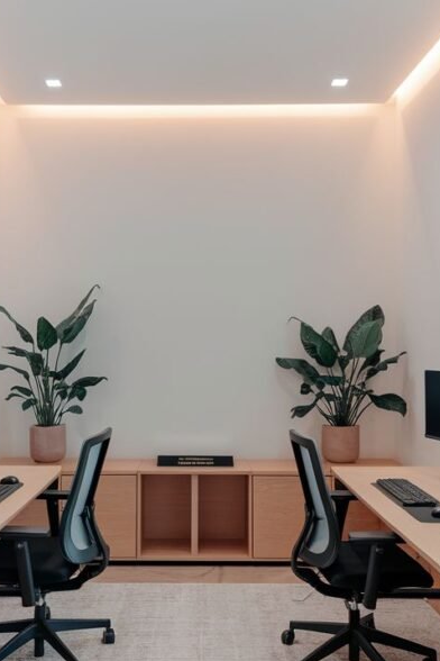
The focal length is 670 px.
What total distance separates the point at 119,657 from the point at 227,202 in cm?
323

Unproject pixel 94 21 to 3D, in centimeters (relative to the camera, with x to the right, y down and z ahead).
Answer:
(-68, -166, 362)

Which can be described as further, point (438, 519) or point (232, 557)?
point (232, 557)

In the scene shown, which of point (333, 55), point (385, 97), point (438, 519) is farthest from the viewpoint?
point (385, 97)

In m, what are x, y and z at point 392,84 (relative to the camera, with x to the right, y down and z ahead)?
(1.16, -1.66, 4.63)

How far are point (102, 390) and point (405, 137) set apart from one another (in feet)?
9.49

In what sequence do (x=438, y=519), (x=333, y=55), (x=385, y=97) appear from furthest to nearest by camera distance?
(x=385, y=97)
(x=333, y=55)
(x=438, y=519)

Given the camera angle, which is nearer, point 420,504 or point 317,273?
point 420,504

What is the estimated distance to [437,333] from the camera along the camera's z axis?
170 inches

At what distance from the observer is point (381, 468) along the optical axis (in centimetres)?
368

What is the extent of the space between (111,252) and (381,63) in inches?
89.2

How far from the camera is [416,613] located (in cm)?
375

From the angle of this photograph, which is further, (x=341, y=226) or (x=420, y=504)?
(x=341, y=226)

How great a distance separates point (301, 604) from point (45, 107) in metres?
3.92

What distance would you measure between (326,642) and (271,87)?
11.3 feet

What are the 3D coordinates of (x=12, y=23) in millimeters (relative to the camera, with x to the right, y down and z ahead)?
(-1125, -1663, 3627)

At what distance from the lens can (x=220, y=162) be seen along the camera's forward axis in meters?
5.12

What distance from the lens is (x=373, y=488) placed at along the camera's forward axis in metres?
3.22

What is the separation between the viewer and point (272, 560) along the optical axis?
14.9 ft

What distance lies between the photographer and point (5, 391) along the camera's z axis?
5018mm

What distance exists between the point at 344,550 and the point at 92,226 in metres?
3.06

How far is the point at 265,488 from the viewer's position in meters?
4.55

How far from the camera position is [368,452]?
511cm
